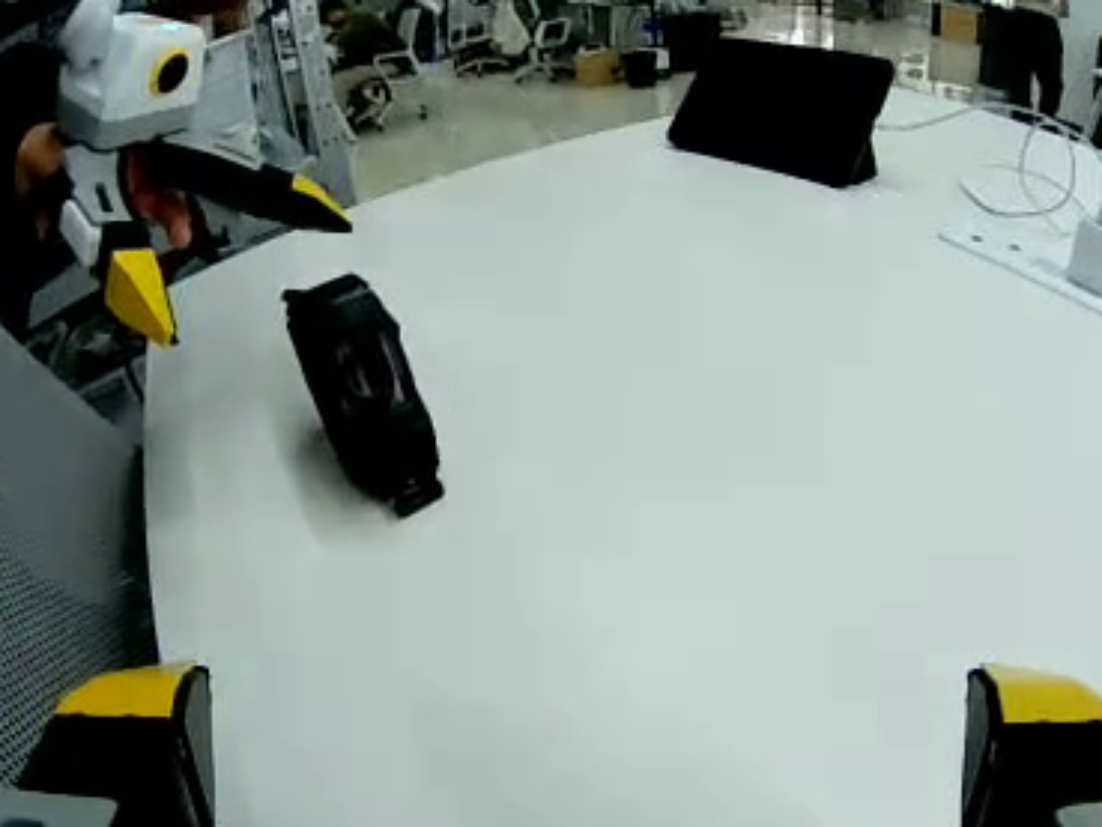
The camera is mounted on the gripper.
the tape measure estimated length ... 0.11 m
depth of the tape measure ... 0.26 m
